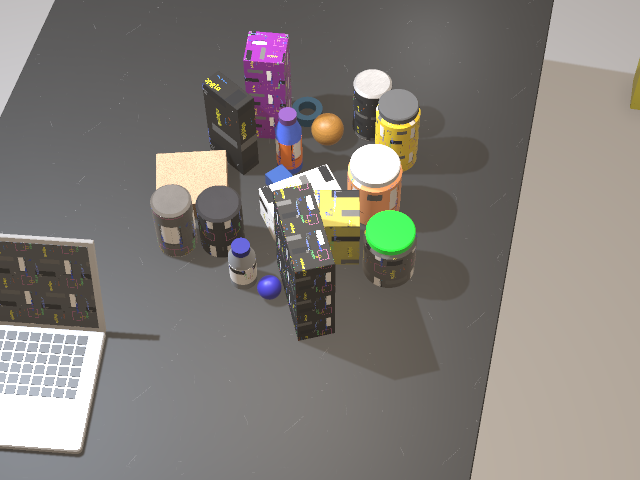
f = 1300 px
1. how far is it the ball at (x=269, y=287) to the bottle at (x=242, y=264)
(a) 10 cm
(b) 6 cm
b
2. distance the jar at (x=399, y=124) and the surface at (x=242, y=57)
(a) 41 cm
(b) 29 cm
a
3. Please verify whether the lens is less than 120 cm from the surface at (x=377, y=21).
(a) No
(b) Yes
a
